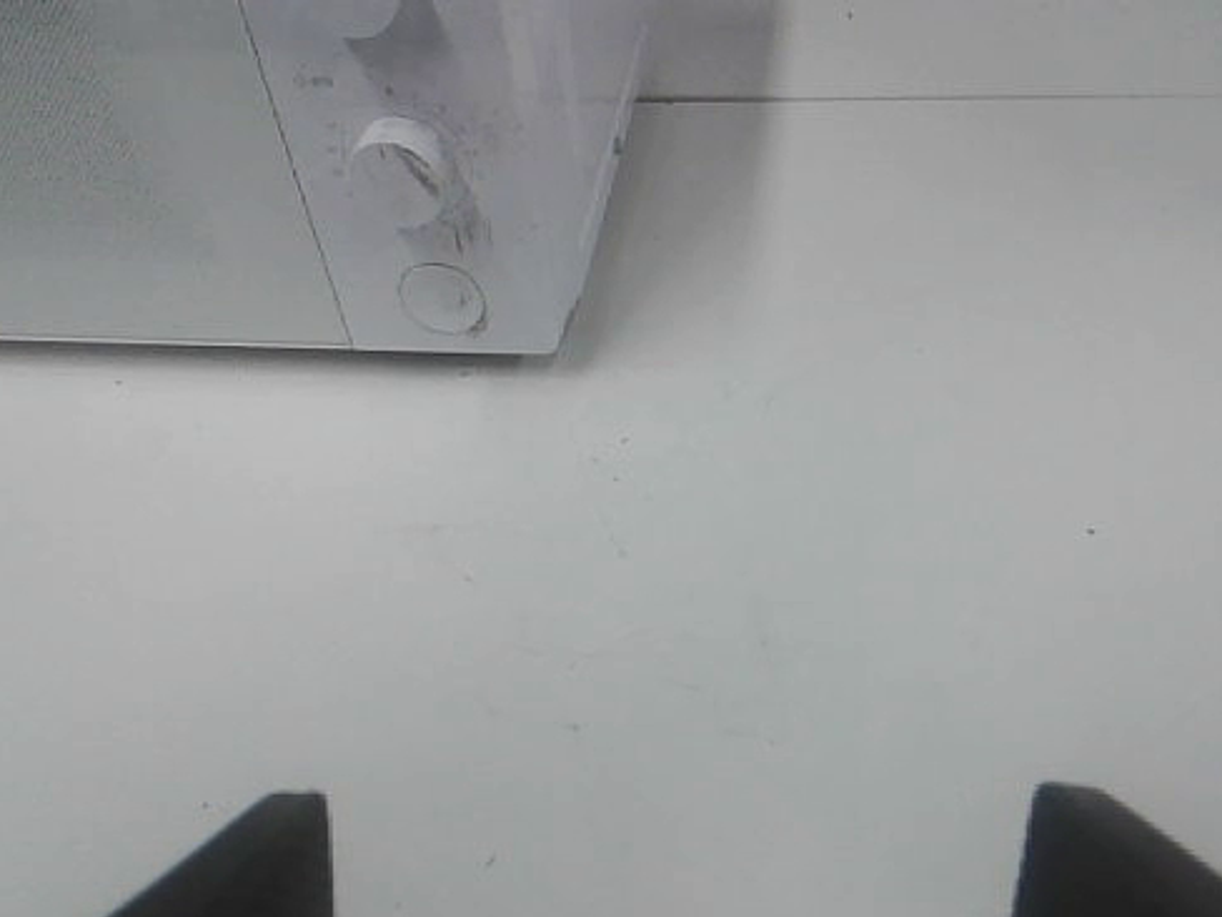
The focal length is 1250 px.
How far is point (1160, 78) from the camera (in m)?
0.688
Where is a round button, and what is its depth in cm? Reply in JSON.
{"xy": [441, 299], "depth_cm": 52.3}
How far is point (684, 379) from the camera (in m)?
0.546
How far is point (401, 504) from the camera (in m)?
0.505
